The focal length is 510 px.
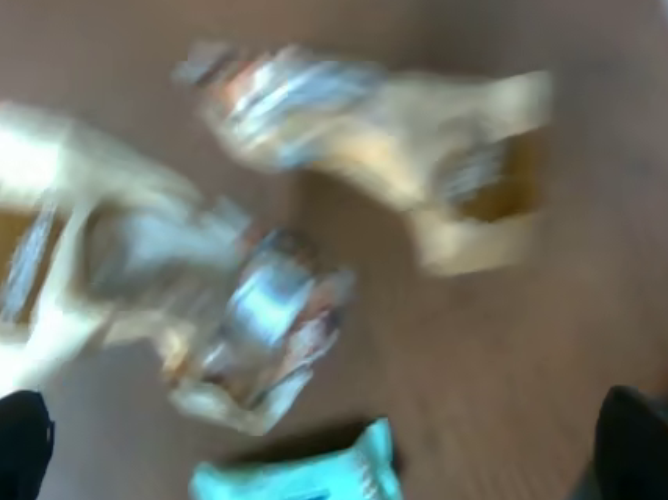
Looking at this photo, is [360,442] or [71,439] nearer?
[71,439]

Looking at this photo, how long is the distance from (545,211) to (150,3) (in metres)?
0.300

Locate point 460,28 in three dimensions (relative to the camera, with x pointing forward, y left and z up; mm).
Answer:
(350, -85, 151)

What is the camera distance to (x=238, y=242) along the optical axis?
301 millimetres

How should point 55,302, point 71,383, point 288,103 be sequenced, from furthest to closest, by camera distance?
point 71,383
point 288,103
point 55,302

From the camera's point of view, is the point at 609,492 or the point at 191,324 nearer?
the point at 609,492

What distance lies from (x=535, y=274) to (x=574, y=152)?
9.4cm

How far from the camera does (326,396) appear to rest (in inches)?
13.29

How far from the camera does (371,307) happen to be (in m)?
0.343

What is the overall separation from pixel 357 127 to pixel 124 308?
159 mm

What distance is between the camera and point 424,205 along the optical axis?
0.300 m

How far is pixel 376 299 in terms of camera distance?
0.344 meters

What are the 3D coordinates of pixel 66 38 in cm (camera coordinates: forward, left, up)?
(27.3, 15.2, 12.1)

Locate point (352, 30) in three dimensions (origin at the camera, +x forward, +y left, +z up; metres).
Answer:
(0.326, -0.011, 0.141)

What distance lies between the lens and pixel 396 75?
13.31 inches

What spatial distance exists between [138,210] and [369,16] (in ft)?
0.631

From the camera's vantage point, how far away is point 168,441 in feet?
1.006

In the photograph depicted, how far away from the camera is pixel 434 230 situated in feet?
0.989

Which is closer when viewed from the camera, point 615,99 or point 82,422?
point 82,422

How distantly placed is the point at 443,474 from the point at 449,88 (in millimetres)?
269

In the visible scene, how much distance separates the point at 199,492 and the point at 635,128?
1.329 feet

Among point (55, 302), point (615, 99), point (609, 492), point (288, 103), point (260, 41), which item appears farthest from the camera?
point (615, 99)

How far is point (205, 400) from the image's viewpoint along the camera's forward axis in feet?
0.851
